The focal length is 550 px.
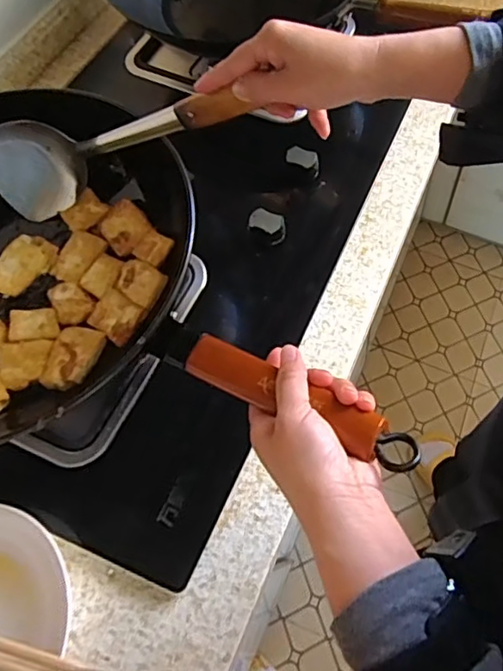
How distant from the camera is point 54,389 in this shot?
1.692 ft

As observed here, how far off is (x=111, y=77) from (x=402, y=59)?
1.729ft

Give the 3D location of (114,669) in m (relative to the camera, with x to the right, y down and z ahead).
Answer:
(-0.091, 0.246, 0.520)

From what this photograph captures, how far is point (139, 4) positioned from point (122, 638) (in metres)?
0.64

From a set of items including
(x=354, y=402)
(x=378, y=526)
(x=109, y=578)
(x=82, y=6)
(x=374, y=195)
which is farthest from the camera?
(x=82, y=6)

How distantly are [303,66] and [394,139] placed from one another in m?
0.35

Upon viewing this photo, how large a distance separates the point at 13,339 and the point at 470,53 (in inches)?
17.66

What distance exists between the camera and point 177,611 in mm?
527

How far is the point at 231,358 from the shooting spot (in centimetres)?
41.3

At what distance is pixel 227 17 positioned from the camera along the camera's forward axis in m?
1.00

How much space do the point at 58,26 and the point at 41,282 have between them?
40.3 cm

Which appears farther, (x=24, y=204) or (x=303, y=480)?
(x=24, y=204)

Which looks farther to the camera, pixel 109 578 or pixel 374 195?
pixel 374 195

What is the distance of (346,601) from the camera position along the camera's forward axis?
1.024 feet

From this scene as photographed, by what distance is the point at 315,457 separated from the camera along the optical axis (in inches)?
13.25

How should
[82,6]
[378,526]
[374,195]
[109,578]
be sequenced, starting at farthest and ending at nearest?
1. [82,6]
2. [374,195]
3. [109,578]
4. [378,526]

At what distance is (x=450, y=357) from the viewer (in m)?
1.29

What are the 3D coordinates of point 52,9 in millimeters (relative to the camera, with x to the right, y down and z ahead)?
(-257, -438, 730)

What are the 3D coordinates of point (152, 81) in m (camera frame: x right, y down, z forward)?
(-0.125, -0.336, 0.711)

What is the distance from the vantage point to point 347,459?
0.34 metres

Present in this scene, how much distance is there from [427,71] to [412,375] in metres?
1.05

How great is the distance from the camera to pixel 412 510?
121.3cm

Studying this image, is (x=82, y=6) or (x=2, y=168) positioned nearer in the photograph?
(x=2, y=168)
